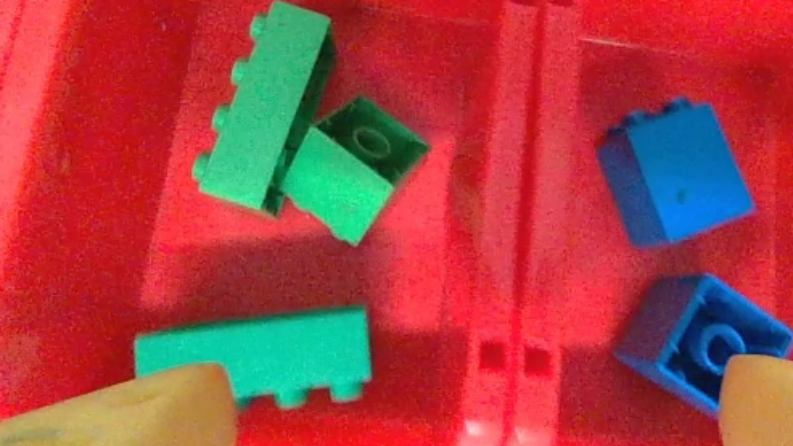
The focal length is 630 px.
Euclidean the green block @ (290, 355)–the blue block @ (671, 173)	12.7 centimetres.
the blue block @ (671, 173) span across	4.1 centimetres.
the green block @ (290, 355) distance from lens	17.5 centimetres.
the blue block @ (671, 173) distance from lens	20.0 centimetres.
